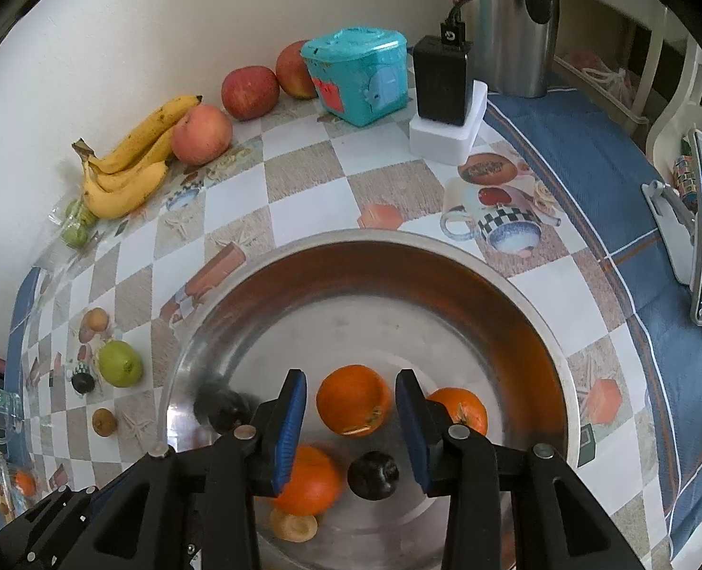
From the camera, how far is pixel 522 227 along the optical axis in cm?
17.9

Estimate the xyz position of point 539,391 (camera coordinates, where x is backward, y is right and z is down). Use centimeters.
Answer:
(-11.8, 9.6, 5.3)

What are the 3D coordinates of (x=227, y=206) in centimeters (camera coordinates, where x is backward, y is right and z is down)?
(-24.2, -11.2, -7.2)

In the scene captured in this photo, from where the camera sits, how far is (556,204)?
0.594ft

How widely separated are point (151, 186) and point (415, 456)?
37.0 centimetres

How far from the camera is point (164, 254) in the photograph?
0.239 m

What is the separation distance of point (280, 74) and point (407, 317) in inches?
12.29

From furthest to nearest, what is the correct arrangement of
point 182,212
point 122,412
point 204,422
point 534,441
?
point 182,212, point 122,412, point 204,422, point 534,441

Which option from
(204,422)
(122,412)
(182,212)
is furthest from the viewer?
(182,212)

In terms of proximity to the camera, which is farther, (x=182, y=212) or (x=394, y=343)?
(x=182, y=212)

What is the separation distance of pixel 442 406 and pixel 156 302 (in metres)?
0.244

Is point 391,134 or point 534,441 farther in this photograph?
point 391,134

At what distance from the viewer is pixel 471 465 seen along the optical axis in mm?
58

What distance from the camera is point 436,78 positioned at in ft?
0.523

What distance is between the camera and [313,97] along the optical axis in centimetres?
30.1

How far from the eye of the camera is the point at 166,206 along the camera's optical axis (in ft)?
0.881

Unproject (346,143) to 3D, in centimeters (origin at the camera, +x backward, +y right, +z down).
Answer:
(-24.6, -0.4, -13.1)

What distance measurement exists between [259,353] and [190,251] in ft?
0.413

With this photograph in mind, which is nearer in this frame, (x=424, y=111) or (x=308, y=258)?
(x=308, y=258)

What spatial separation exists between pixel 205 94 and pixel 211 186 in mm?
203

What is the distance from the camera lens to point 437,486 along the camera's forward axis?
2.40 inches

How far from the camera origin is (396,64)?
0.204 m

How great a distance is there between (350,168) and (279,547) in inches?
11.25
